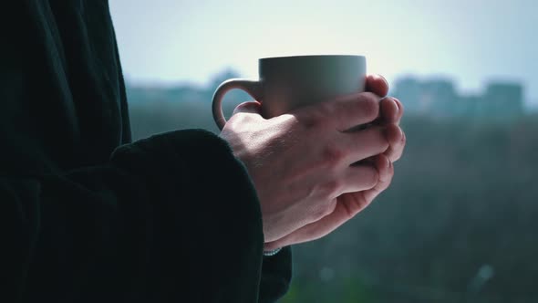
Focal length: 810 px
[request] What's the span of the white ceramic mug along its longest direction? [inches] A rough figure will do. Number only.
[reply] 5
